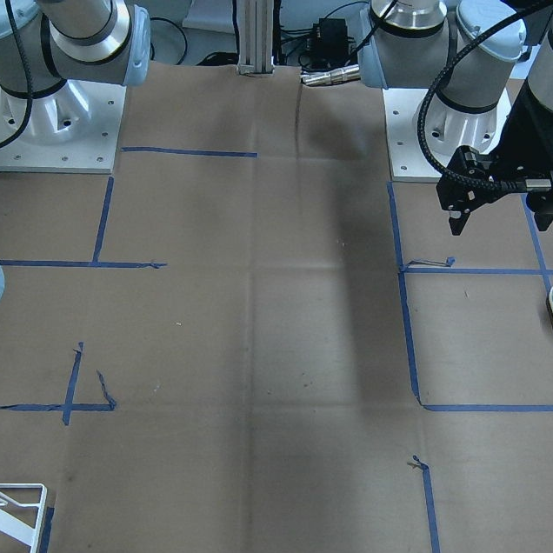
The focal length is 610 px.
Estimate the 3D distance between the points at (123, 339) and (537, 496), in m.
0.62
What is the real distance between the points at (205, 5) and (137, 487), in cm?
212.6
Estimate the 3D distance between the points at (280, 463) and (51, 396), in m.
0.33
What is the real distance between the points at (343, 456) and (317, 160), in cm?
54.4
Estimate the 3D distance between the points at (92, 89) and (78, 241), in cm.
33.1
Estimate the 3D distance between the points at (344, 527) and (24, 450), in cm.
43.5
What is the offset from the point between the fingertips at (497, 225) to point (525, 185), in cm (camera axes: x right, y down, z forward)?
-3.7, -0.3, -17.5
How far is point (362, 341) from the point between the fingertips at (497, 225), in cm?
33.5
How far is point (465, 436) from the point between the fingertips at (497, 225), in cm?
34.5
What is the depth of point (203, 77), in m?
1.19
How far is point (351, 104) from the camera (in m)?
1.14
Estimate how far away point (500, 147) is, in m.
0.53
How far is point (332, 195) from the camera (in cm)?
105.4
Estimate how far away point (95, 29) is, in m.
0.83
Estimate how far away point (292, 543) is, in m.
0.77
